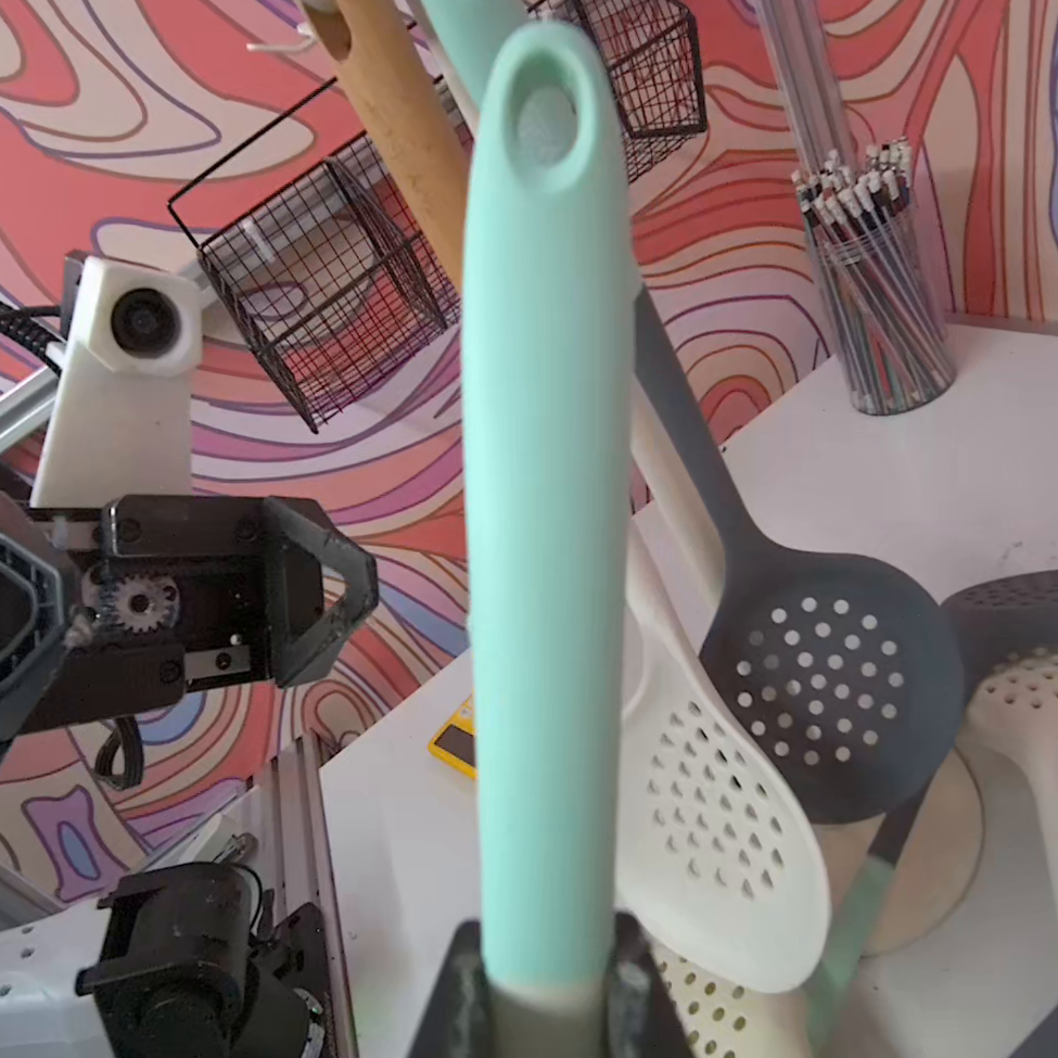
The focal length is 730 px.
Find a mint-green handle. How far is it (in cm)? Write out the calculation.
Position in the image: (550, 236)
Endpoints: (466, 502), (625, 505)
Span in the image = sqrt((625 - 466)^2 + (505 - 502)^2) = 159 px
Real span: about 1.4 cm
Depth = focal length * real span / span in the image = 730 * 1.4 / 159 = 6.4 cm
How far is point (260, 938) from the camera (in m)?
0.54
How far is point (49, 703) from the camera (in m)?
0.23
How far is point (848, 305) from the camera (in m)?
0.59
